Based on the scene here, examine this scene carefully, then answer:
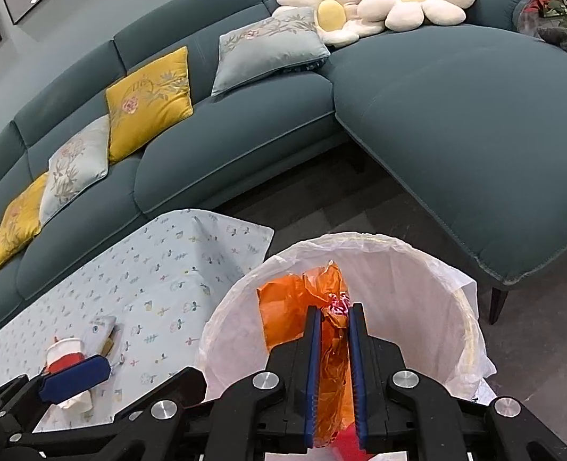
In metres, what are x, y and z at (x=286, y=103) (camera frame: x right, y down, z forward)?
(0.002, -0.379, 0.936)

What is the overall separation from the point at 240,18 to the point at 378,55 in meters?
0.761

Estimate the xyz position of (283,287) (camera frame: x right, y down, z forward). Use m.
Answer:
(0.000, 0.023, 0.131)

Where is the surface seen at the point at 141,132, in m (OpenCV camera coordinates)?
(-0.546, -0.363, 1.126)

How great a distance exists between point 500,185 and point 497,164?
41 mm

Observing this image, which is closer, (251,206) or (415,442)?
(415,442)

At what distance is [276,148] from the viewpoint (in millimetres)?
971

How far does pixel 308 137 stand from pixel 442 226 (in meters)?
0.576

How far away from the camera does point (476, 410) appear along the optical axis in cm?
6.2

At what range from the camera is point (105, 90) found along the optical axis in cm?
130.9

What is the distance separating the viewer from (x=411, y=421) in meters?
0.062

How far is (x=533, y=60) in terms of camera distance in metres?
0.546

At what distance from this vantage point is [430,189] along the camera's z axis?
522 millimetres

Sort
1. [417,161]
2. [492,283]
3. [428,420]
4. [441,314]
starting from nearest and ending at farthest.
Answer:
[428,420], [441,314], [492,283], [417,161]

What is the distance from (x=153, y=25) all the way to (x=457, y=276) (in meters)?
1.589

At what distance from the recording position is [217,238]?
0.572 metres

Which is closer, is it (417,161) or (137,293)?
(137,293)

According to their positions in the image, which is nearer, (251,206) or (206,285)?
(206,285)

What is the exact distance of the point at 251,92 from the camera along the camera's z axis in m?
1.014

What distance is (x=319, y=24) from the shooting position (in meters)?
1.187

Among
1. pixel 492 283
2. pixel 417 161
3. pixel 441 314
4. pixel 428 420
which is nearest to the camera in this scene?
pixel 428 420

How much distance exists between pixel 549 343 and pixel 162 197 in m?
1.100

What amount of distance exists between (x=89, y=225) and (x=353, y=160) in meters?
0.976
